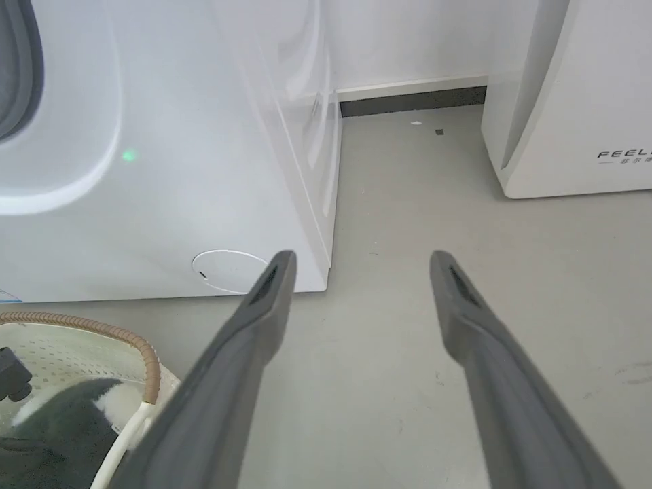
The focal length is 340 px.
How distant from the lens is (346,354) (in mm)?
459

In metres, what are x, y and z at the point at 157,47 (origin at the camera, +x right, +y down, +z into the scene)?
(-0.116, -0.136, 0.235)

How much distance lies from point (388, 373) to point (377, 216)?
28.1 cm

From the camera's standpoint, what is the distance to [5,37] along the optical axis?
0.26 metres

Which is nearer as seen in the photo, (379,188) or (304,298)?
(304,298)

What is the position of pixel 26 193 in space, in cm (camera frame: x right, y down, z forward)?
(-33.7, -5.7, 39.1)

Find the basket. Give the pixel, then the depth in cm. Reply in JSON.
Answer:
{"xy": [127, 333], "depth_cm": 35.4}

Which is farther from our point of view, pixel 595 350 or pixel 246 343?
pixel 595 350

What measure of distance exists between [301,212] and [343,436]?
0.894ft

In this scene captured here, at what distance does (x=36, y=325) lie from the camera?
407 mm

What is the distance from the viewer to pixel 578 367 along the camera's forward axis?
1.271ft

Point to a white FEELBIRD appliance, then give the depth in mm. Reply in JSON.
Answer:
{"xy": [636, 101], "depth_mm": 377}

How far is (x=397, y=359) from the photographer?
441mm

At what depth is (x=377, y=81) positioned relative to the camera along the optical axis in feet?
2.51

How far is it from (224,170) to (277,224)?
0.09m

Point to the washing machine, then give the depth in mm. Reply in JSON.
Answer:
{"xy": [127, 204], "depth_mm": 366}

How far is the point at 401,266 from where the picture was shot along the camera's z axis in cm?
53.0

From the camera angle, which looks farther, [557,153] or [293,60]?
[557,153]

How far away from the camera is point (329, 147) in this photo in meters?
0.59

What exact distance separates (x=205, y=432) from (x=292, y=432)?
15.96 inches
